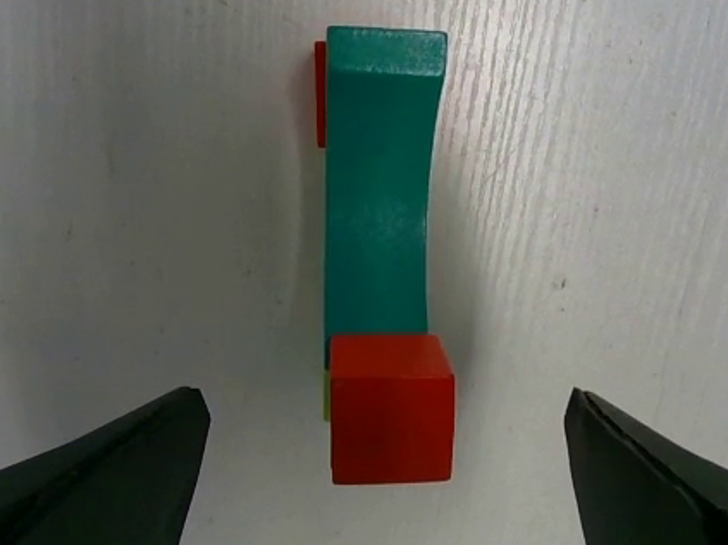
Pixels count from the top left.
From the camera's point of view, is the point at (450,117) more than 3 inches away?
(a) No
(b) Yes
(b) Yes
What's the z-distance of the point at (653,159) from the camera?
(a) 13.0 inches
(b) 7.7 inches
(b) 7.7 inches
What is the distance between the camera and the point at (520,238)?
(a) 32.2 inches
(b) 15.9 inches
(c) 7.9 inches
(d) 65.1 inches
(c) 7.9 inches
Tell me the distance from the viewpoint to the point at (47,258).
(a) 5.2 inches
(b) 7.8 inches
(b) 7.8 inches
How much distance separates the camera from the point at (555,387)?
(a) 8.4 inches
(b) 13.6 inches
(a) 8.4 inches
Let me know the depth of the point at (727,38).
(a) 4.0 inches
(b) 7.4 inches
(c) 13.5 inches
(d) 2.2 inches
(b) 7.4 inches
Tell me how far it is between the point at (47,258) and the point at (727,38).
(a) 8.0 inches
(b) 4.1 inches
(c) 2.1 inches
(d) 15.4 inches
(a) 8.0 inches
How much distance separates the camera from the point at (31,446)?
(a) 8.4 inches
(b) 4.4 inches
(a) 8.4 inches
